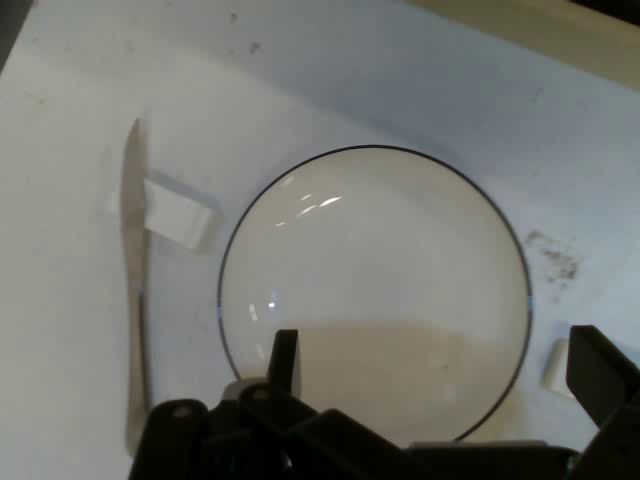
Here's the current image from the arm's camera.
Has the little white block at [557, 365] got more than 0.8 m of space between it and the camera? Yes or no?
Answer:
No.
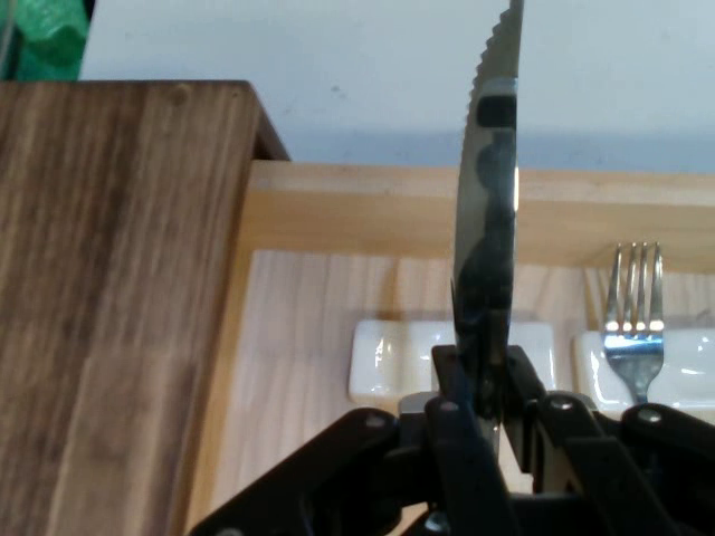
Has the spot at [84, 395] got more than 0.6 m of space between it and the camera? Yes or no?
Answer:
No.
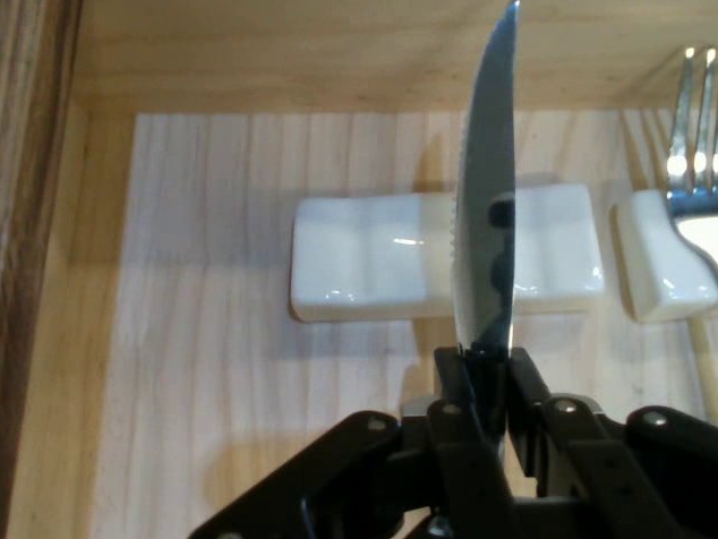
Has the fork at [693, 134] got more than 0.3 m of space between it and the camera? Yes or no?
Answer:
No.
